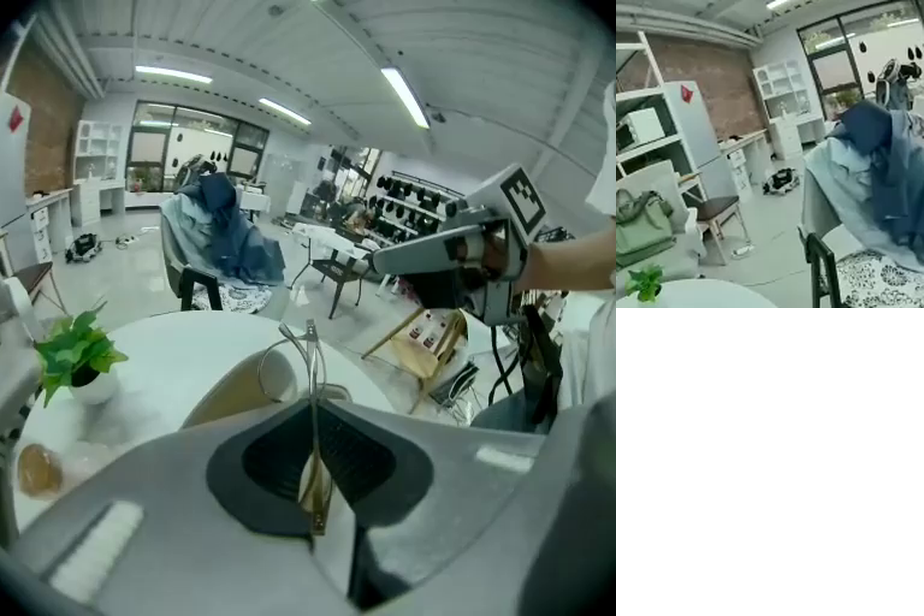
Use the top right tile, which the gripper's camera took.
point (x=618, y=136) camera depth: 155.7 centimeters
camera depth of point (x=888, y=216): 63.4 centimeters
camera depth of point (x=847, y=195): 73.2 centimeters
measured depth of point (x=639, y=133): 146.9 centimeters
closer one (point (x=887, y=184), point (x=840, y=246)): point (x=887, y=184)
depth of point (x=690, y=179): 175.7 centimeters
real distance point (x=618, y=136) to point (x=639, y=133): 28.9 centimeters
